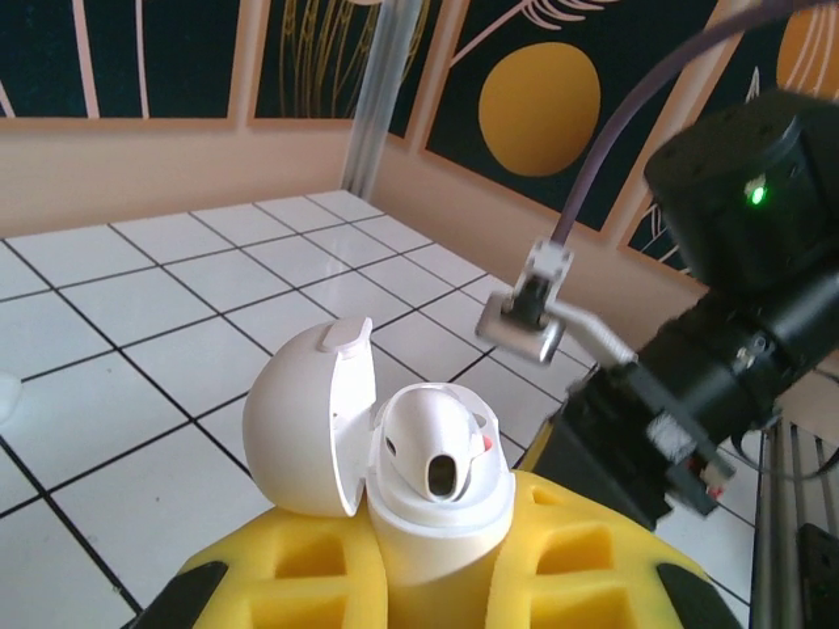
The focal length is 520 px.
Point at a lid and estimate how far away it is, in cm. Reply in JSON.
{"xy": [307, 422], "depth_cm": 6.4}
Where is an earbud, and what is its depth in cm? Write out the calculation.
Position in the image: (433, 435)
Opposite edges: (399, 473), (465, 407)
Apparent size = √((465 - 399)² + (473 - 407)²) = 93 px
True size ≈ 1.2 cm
Distance from the camera = focal length × true size / apparent size = 520 × 1.2 / 93 = 6.7 cm
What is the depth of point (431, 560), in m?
0.066
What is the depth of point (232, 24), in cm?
58.8
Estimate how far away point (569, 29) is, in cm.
67.4
